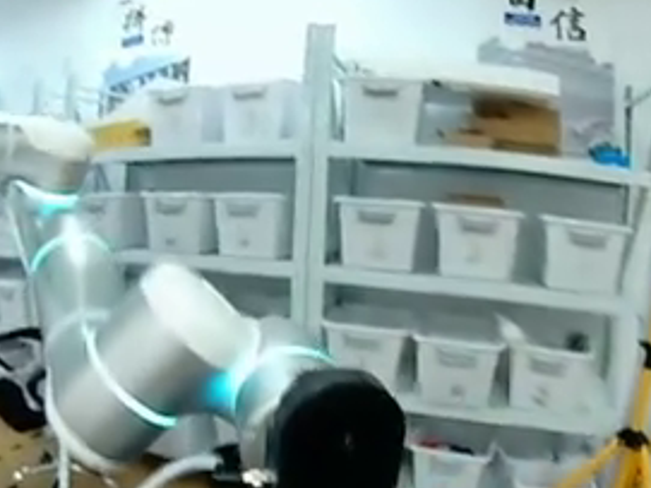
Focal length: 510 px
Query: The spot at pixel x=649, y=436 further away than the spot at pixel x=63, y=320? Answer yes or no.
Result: yes
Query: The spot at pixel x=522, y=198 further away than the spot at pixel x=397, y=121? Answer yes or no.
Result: yes
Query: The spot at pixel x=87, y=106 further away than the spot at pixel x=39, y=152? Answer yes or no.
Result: yes
